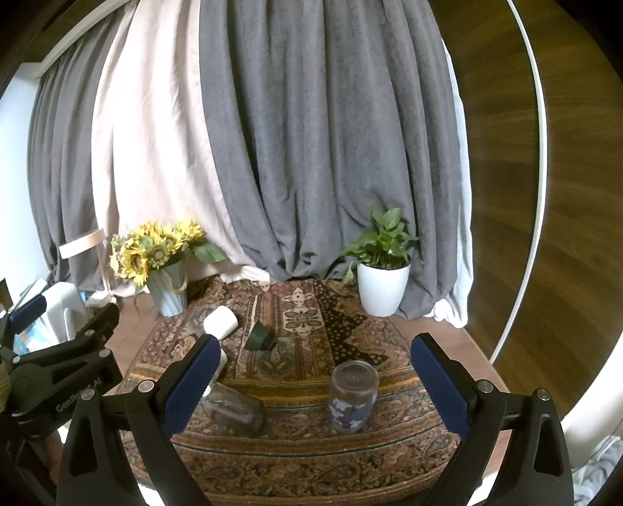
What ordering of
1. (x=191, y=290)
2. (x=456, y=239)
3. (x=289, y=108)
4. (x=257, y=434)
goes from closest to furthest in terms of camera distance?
(x=257, y=434), (x=456, y=239), (x=289, y=108), (x=191, y=290)

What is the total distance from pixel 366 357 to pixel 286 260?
0.370 meters

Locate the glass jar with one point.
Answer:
(353, 396)

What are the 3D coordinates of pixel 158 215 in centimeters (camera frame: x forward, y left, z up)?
(62.2, 48.5, 15.8)

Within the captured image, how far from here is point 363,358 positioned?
0.482 meters

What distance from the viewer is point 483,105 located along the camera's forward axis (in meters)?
0.361

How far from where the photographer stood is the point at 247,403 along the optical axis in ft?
1.028

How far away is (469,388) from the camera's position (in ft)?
0.208

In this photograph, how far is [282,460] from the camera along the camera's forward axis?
0.885 feet

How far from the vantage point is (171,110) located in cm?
47.4

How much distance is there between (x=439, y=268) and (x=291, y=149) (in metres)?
0.497

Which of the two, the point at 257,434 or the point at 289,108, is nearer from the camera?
the point at 257,434

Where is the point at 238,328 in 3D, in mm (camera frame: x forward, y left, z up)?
(585, 195, -162)

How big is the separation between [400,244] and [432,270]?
0.340 feet

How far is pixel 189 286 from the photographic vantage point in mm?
722

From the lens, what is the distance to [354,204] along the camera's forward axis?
669 millimetres

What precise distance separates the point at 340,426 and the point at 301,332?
0.944ft

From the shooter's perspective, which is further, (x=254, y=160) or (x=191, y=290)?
(x=191, y=290)
